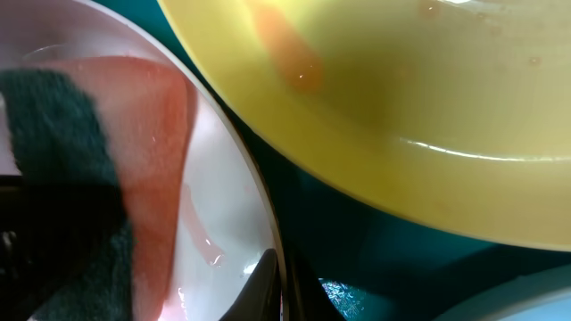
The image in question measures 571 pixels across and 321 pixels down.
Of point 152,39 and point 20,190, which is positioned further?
point 152,39

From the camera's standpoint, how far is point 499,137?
73mm

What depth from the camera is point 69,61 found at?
9.3cm

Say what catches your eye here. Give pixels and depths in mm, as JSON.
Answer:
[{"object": "sponge", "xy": [58, 134], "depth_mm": 86}, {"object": "yellow-green plate", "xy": [402, 98], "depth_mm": 78}]

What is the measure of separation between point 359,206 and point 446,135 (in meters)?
0.033

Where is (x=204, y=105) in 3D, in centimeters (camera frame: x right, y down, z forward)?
(-2.6, -1.8, 9.5)

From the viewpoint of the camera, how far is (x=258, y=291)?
2.58 inches

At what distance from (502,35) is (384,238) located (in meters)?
0.064

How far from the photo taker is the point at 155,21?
0.328 feet

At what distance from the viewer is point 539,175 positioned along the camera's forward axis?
0.071 meters

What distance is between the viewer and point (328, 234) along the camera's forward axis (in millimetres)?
97

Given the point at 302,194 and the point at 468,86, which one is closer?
the point at 468,86

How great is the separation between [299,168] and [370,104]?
0.099ft

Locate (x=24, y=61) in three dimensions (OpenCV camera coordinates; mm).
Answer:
(-106, -40, 117)

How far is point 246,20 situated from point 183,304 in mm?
104

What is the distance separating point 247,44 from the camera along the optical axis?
0.277 feet

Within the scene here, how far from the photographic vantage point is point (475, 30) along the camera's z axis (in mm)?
71
